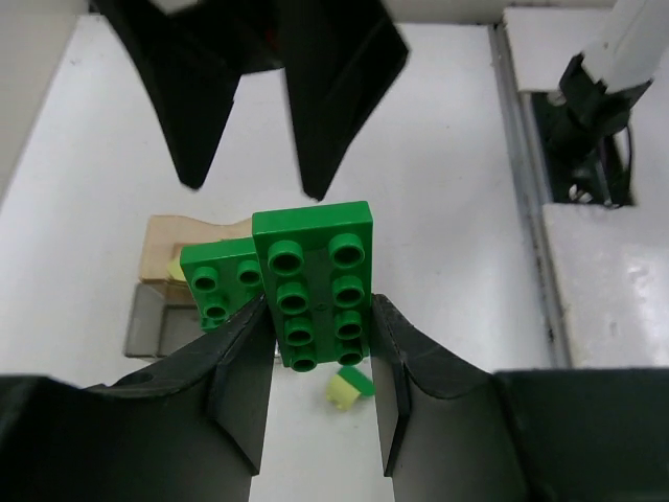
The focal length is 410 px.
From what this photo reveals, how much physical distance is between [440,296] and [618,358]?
215mm

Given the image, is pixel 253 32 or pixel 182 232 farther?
pixel 182 232

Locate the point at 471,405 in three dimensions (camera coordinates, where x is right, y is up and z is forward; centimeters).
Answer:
(1.4, -1.6, 4.3)

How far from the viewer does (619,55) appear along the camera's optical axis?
1.327 ft

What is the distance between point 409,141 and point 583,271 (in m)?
0.291

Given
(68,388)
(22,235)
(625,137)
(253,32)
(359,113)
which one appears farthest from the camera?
(625,137)

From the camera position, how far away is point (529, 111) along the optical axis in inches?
24.07

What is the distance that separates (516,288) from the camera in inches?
20.02

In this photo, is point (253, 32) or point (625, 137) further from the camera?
point (625, 137)

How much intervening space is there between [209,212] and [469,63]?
0.478m

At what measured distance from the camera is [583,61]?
0.457 m

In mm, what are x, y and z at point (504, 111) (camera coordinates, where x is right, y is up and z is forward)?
(255, 222, 622)

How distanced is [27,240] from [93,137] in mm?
172

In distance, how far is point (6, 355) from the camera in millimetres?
466

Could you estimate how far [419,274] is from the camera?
20.20 inches

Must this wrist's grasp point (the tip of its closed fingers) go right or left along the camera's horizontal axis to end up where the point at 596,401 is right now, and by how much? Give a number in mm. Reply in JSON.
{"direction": "right", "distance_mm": 26}

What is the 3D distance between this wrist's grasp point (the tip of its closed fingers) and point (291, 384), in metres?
0.337

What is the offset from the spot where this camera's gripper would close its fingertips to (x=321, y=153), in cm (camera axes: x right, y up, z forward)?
(-0.1, 6.0, 2.3)

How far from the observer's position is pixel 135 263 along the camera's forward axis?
0.514 meters

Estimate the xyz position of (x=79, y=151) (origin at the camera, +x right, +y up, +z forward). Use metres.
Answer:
(-0.370, 0.152, 0.581)

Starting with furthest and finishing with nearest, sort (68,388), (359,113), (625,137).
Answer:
(625,137)
(359,113)
(68,388)

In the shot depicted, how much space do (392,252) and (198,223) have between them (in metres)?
0.241

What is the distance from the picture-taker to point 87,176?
56.4 centimetres

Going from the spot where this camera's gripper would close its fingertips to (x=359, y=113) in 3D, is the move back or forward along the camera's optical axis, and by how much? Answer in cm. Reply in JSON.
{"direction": "forward", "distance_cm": 3.5}

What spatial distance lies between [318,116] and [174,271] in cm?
36.7

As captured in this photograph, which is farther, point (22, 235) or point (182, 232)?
point (22, 235)

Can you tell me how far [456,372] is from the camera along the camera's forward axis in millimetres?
77
